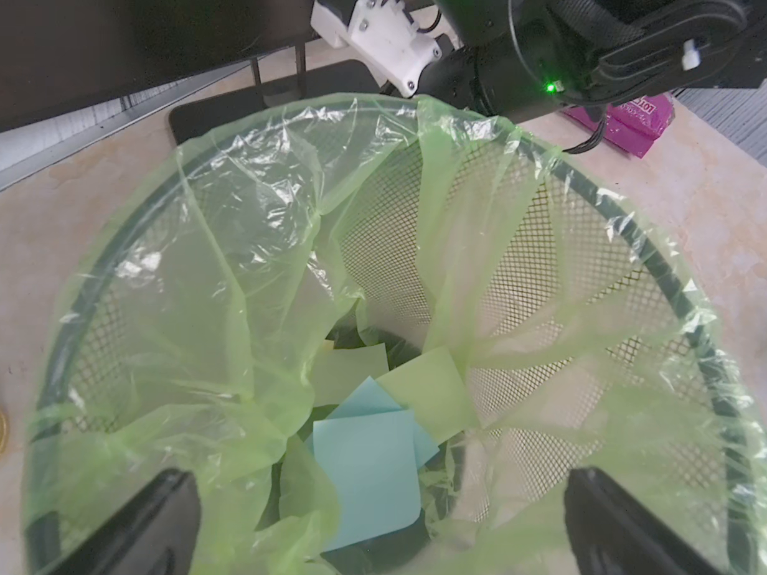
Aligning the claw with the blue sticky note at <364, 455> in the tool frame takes 0.1 centimetres to the right and 16.5 centimetres down.
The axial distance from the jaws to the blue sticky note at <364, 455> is 12.6 centimetres.
